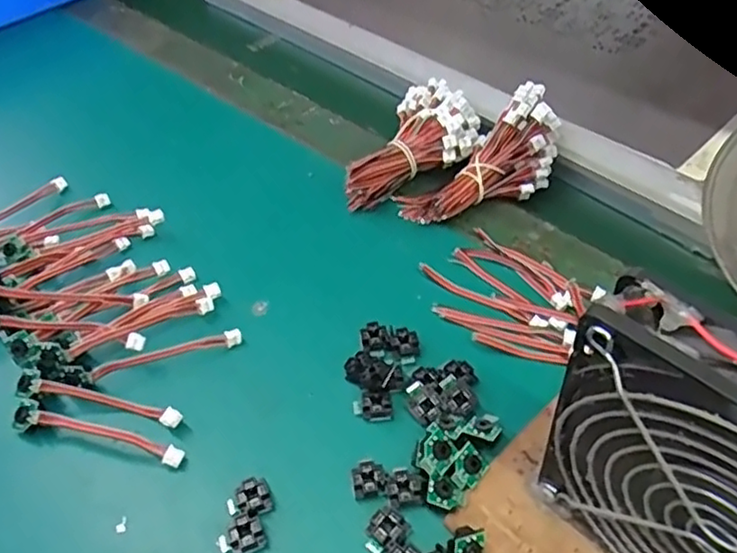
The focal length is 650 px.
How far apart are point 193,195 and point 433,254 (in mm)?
176

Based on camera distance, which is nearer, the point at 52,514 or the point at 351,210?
the point at 52,514

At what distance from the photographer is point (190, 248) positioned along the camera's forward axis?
410 mm

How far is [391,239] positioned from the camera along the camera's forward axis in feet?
1.271

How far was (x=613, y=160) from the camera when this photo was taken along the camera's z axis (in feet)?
1.299

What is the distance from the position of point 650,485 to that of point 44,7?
690mm

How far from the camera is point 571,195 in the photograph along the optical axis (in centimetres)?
40.5

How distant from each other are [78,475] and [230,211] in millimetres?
196

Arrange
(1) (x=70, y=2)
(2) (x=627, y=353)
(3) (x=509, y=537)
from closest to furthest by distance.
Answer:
(2) (x=627, y=353) < (3) (x=509, y=537) < (1) (x=70, y=2)

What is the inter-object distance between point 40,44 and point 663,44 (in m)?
0.558

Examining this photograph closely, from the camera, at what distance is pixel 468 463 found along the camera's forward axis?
278mm

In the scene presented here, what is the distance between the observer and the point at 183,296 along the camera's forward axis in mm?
355

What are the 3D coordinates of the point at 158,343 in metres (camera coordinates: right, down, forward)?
(-0.108, 0.034, 0.334)

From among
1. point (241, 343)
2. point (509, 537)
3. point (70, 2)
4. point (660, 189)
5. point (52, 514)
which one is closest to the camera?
point (509, 537)

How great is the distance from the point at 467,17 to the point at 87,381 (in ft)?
1.466

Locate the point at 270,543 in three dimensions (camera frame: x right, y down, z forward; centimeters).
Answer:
(-4.1, 11.1, 27.1)

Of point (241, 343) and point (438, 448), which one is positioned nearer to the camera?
point (438, 448)

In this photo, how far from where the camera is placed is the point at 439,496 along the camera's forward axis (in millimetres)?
268

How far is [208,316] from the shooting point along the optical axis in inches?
13.84

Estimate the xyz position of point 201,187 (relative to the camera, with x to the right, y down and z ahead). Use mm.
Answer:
(-115, -61, 447)

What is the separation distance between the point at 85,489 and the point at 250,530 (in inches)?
3.30

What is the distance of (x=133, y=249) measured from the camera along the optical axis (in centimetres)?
39.9

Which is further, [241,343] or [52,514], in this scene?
[241,343]
